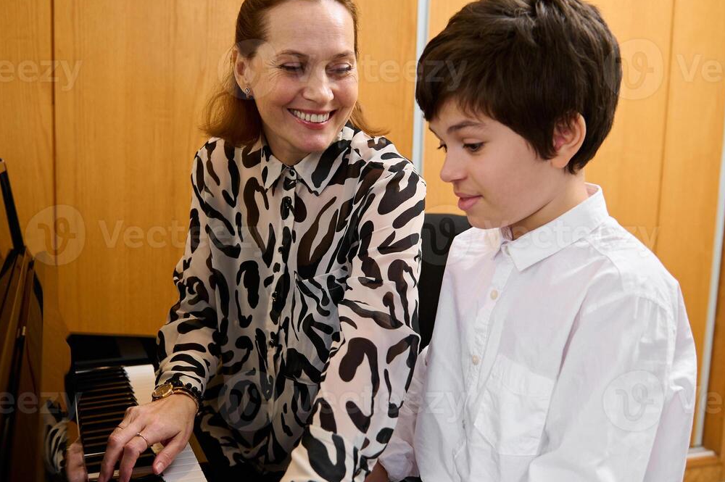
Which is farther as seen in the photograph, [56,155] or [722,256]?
[722,256]

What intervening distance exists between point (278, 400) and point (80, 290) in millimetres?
1177

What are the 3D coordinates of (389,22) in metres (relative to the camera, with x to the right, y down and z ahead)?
(0.09, -0.71, 2.42)

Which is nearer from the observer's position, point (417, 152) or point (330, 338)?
point (330, 338)

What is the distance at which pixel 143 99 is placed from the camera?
2197mm

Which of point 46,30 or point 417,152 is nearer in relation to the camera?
point 46,30

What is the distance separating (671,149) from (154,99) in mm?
1912

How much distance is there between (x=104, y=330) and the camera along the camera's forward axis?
7.34 feet

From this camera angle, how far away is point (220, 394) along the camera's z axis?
1365mm

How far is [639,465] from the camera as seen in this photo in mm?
975

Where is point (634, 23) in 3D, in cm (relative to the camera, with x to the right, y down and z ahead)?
(98, -79, 276)

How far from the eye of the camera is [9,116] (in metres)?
2.08

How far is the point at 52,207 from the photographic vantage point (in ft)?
7.03

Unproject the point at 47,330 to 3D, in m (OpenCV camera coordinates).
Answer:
(-0.53, 0.15, 1.19)

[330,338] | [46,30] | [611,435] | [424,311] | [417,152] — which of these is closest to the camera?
[611,435]

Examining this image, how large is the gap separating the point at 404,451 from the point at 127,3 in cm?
160

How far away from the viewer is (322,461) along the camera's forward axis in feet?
2.97

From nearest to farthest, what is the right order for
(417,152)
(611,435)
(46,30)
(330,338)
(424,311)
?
(611,435), (330,338), (424,311), (46,30), (417,152)

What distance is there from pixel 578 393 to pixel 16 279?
0.90 meters

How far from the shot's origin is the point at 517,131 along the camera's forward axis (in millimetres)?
1075

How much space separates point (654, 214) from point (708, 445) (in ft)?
3.13

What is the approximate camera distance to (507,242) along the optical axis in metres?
1.16

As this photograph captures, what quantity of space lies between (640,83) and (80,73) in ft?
6.51
